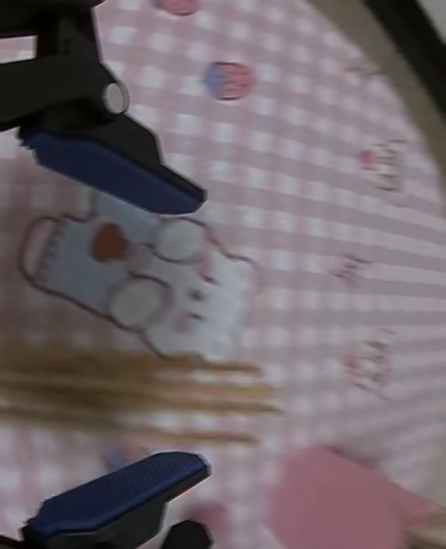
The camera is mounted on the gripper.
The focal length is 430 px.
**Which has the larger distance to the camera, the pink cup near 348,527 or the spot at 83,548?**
pink cup near 348,527

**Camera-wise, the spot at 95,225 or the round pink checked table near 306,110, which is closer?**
spot at 95,225

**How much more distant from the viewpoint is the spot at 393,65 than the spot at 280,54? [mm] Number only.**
1016

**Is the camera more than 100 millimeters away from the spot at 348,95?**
Yep

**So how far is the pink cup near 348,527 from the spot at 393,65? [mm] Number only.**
1470

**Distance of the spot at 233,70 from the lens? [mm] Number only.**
241

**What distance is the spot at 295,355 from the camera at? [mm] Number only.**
270

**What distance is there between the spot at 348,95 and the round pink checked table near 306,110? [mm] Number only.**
43

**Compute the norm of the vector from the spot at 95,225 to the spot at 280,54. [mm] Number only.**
160

